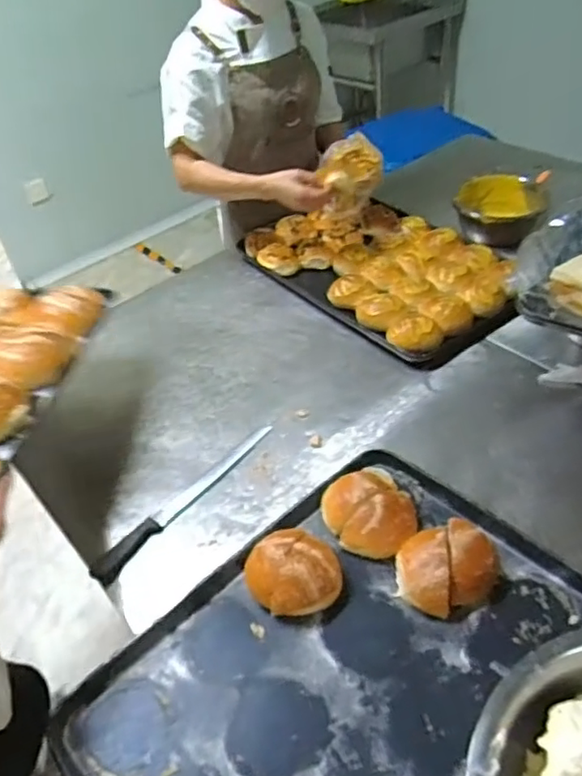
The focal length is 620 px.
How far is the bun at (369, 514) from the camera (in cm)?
88.3
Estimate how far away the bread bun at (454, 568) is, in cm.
81.1
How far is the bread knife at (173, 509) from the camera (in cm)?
96.5
